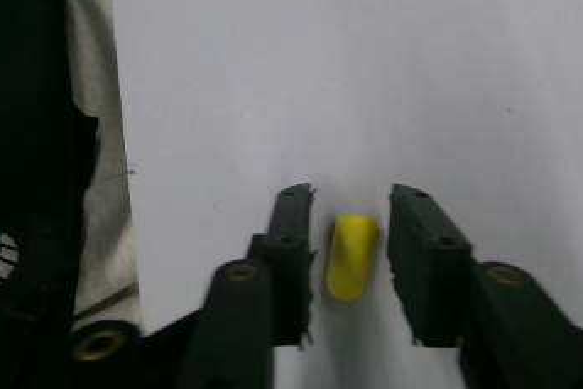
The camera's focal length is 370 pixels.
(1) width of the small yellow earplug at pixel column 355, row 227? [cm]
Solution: 1.1 cm.
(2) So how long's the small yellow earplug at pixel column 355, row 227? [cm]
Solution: 2.5 cm.
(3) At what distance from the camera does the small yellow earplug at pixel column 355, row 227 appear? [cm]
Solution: 10.5 cm.
